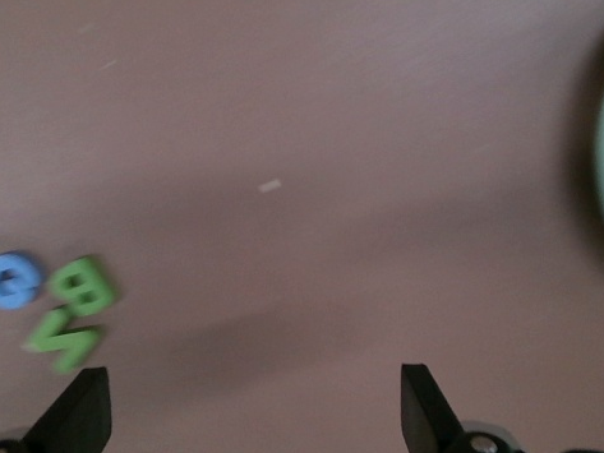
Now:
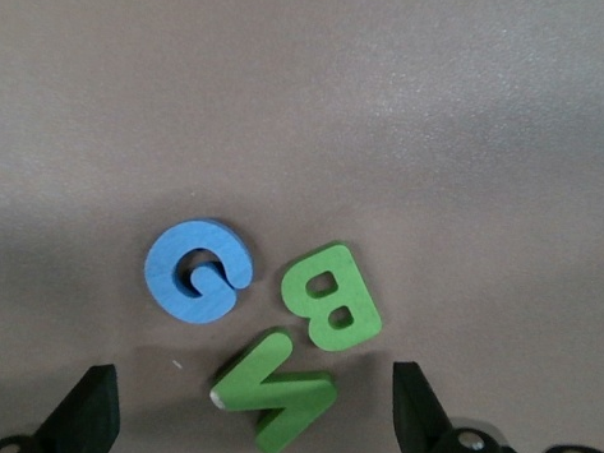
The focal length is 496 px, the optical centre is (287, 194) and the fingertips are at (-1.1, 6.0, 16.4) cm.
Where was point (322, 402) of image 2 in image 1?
[89, 342]
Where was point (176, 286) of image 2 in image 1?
out of view
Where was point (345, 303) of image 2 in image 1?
[91, 288]
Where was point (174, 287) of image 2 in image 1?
out of view
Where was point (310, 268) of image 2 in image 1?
[70, 272]
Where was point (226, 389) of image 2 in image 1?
[33, 342]
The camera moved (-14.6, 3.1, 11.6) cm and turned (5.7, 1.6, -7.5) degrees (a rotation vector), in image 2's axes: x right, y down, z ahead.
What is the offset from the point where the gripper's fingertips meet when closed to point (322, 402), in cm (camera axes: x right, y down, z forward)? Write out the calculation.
In image 1: (89, 342)
Lens distortion: small
Without the rotation = (89, 342) rotated by (-5.7, -1.6, 7.5) degrees = (44, 370)
Disparity in x = 44 − 322 = -278 px
Pixels from centre = 44 − 287 = -243 px
Depth = (focal length × move right − pixels from centre × move ahead) / disparity = (496 × (-14.6) − (-243) × 11.6) / (-278) = (-7241.6 − (-2818.8)) / (-278) = -4422.8 / (-278) = 15.9 cm
Right of the camera = (x − centre x) × depth / focal length = (322 − 287) × 15.9 / 496 = 1.1 cm
Down from the camera = (y − centre y) × depth / focal length = (402 − 194) × 15.9 / 496 = 6.7 cm
From the fingertips = (right, down, depth) − fingertips = (1.1, 6.7, 15.9) − (-1.1, 6.0, 16.4) = (2.2, 0.7, -0.5) cm
If I closed now, would that point be between the fingertips? maybe
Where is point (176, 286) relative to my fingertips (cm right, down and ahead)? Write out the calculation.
In image 1: out of view, so can't triangulate
Depth ≈ 15.1 cm
Right of the camera = (x − centre x) × depth / focal length = (176 − 287) × 15.1 / 496 = -3.4 cm
Down from the camera = (y − centre y) × depth / focal length = (286 − 194) × 15.1 / 496 = 2.8 cm
From the fingertips = (right, down, depth) − fingertips = (-3.4, 2.8, 15.1) − (-1.1, 6.0, 16.4) = (-2.3, -3.2, -1.3) cm
If I closed now, would that point be between the fingertips? no
